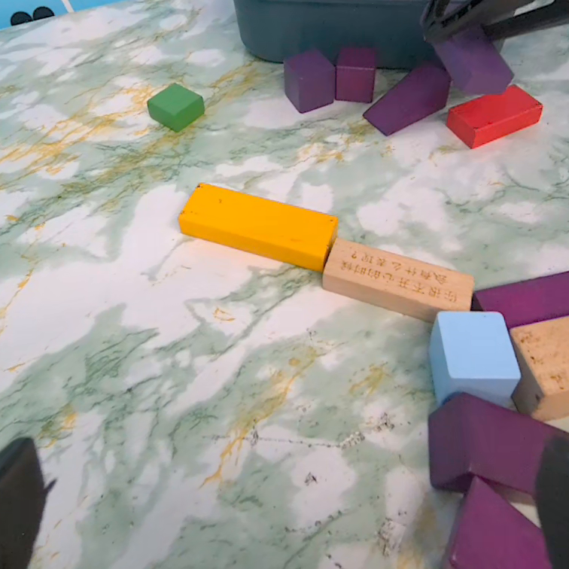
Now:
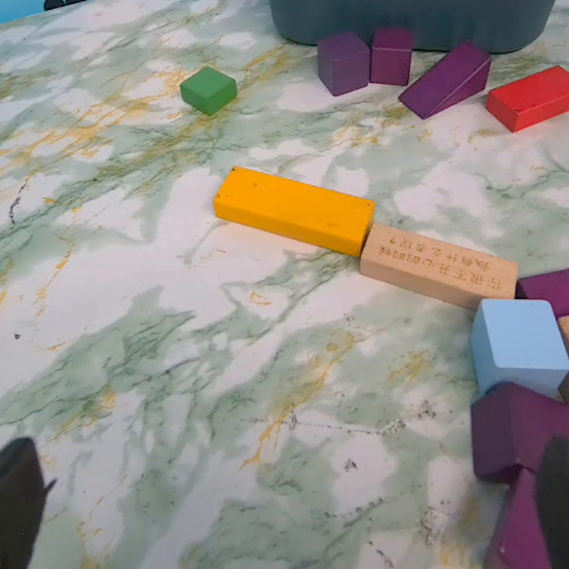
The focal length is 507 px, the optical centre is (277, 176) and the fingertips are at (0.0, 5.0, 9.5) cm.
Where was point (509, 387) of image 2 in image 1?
[464, 398]
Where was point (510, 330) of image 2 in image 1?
[465, 342]
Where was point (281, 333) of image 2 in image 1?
[244, 348]
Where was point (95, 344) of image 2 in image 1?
[55, 363]
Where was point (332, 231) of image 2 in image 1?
[295, 246]
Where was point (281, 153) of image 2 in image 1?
[247, 169]
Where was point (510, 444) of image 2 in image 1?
[464, 454]
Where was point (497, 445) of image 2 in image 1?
[452, 455]
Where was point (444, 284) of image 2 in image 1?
[403, 298]
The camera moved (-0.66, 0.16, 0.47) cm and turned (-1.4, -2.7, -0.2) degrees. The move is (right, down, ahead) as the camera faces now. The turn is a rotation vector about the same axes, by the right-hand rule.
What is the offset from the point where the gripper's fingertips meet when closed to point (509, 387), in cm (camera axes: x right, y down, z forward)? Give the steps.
Match in image 1: (464, 398)
Lens distortion: small
Without the rotation = (464, 398) rotated by (1.4, 2.7, 0.2) degrees = (489, 388)
Shift in x = 489 - 509 = -20 px
Pixels from centre = 489 - 277 = 212 px
Depth = (focal length × move right - pixels from centre × move ahead) / shift = (507 × (-0.66) - 212 × 0.47) / (-20) = (-334.62 - 99.64) / (-20) = -434.26 / (-20) = 21.7 cm
Right of the camera ≈ 10.0 cm
Down from the camera ≈ 8.5 cm
From the fingertips = (right, down, depth) - fingertips = (10.0, 8.5, 21.7) - (0.0, 5.0, 9.5) = (10.0, 3.5, 12.2) cm
Is that point where the fingertips would close? no
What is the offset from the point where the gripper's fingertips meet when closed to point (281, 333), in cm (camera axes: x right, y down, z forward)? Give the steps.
Match in image 1: (244, 348)
Lens distortion: small
Without the rotation = (244, 348) rotated by (1.4, 2.7, 0.2) degrees = (268, 334)
Shift in x = 268 - 281 = -13 px
Pixels from centre = 268 - 277 = -9 px
Depth = (focal length × move right - pixels from centre × move ahead) / shift = (507 × (-0.66) - (-9) × 0.47) / (-13) = (-334.62 - (-4.23)) / (-13) = -330.39 / (-13) = 25.4 cm
Right of the camera ≈ 0.2 cm
Down from the camera ≈ 7.4 cm
From the fingertips = (right, down, depth) - fingertips = (0.2, 7.4, 25.4) - (0.0, 5.0, 9.5) = (0.2, 2.4, 15.9) cm
Is that point where the fingertips would close? no
